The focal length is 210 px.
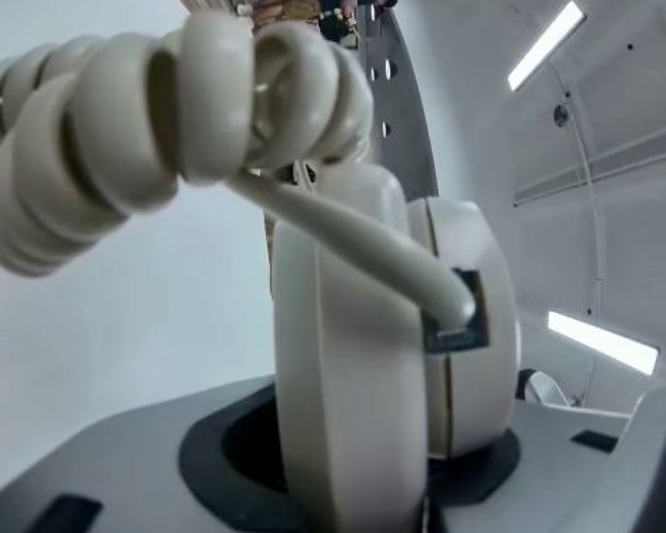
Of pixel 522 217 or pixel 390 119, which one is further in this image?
pixel 390 119

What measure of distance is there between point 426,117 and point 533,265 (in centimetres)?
260.1

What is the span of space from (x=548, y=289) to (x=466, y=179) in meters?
1.870

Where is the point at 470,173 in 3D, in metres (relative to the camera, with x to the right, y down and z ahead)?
(1.960, -1.362, 2.620)

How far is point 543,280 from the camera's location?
2058 mm

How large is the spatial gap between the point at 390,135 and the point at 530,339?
7.225 metres

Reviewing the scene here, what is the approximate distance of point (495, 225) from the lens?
2.605m

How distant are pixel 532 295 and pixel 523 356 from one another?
3.194 feet

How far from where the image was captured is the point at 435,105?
8.547 ft

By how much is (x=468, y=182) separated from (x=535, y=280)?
1.679 metres

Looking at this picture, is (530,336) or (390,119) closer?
(530,336)

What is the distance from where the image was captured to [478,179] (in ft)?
8.552

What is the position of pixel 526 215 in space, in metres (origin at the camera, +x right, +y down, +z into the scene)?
(2.633, -0.733, 2.270)

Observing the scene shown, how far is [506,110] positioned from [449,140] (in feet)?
3.750

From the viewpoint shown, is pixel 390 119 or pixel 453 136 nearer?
pixel 453 136

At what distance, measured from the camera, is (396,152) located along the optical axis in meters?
6.807

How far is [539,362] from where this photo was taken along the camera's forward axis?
2.030 meters

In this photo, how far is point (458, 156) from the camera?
8.633ft

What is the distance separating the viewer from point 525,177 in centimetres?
227.4

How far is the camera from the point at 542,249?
206.0 cm

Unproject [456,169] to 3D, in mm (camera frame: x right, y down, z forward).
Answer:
(1741, -1409, 2652)
